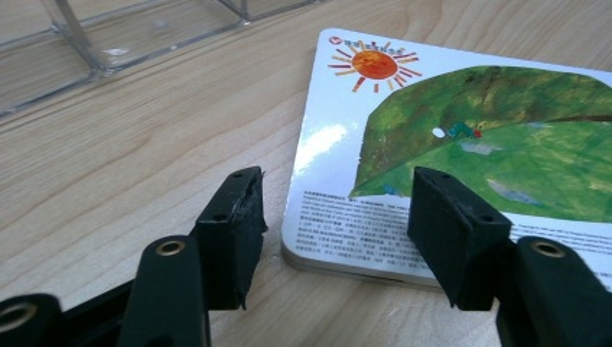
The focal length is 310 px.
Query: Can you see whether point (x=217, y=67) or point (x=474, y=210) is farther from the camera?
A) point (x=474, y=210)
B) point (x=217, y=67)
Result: B)
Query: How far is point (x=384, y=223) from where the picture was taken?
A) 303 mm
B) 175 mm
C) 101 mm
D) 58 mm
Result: C)
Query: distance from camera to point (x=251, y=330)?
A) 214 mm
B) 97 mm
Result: B)
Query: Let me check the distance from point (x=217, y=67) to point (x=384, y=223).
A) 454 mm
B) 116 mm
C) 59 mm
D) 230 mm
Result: B)
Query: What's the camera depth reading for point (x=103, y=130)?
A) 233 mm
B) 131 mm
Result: B)
